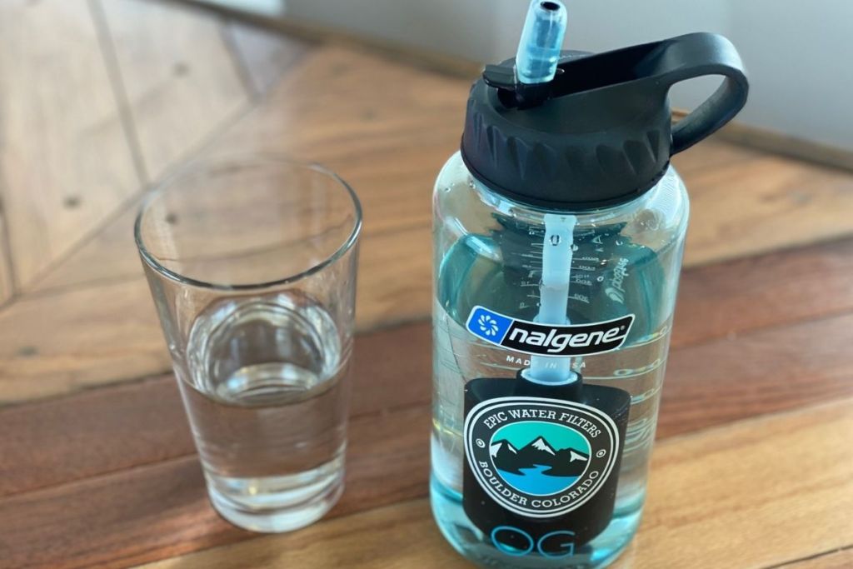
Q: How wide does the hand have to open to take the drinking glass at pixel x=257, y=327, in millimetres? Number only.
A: 78
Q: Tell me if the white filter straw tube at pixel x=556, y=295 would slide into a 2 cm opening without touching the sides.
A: Yes.
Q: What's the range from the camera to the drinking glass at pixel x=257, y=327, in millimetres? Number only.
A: 672
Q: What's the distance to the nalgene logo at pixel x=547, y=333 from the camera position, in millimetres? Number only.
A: 559
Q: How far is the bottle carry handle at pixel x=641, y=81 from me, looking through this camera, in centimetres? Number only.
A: 51.7
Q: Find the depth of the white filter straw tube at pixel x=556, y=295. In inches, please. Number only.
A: 22.4
